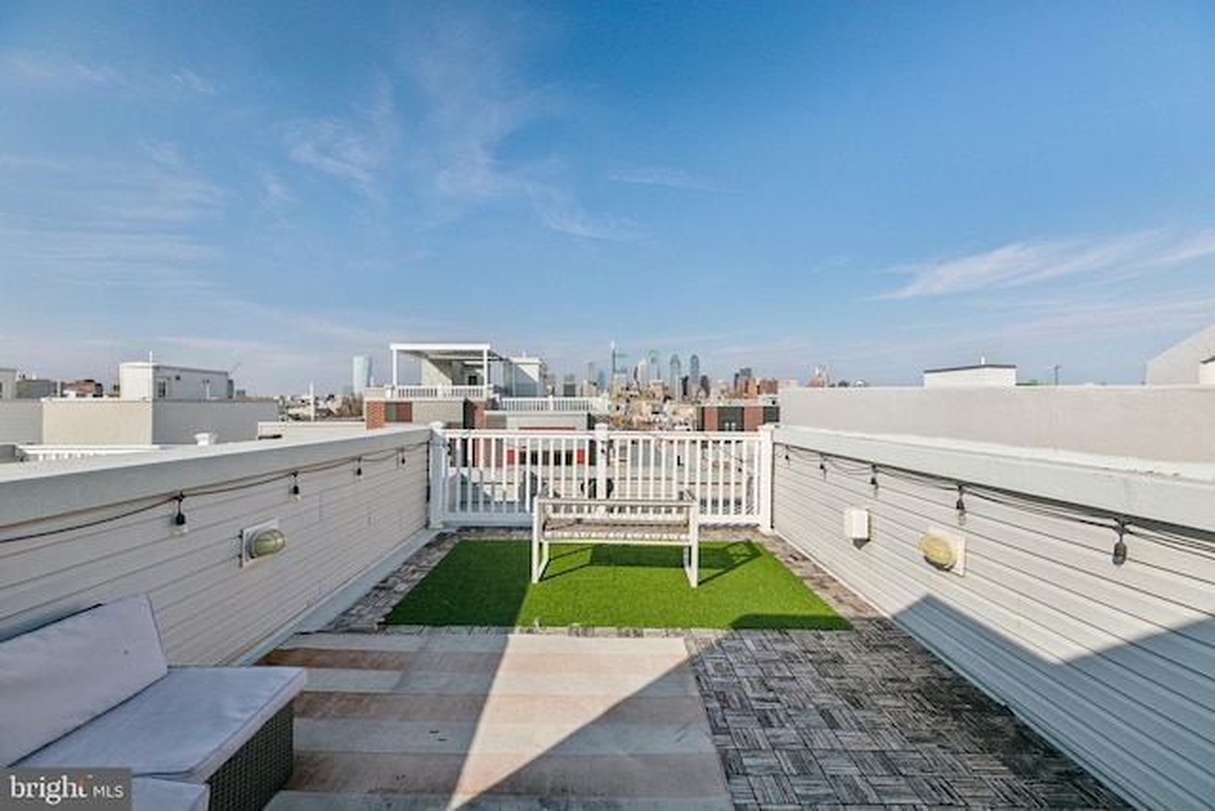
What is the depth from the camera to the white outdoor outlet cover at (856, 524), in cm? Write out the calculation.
Edge pixels: (857, 507), (857, 546)
Physical size parallel to the image plane ~ 33.1 cm
Size in pixels = 546 - 507 = 39 px
Focal length ~ 480 px
Depth = focal length * physical size / size in pixels = 480 * 33.1 / 39 = 407.4 cm
